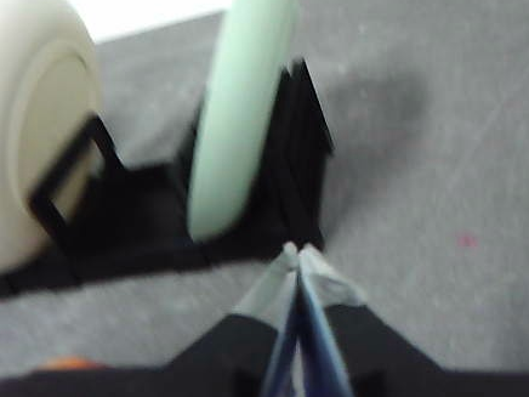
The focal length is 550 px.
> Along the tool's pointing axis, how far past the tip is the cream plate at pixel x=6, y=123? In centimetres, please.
18
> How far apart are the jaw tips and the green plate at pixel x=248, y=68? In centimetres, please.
14
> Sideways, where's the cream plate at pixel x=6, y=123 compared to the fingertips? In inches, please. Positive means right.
-7
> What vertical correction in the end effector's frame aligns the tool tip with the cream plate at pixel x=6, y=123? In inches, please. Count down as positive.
1
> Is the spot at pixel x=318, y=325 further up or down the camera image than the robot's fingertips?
down
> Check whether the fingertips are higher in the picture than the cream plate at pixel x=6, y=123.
no
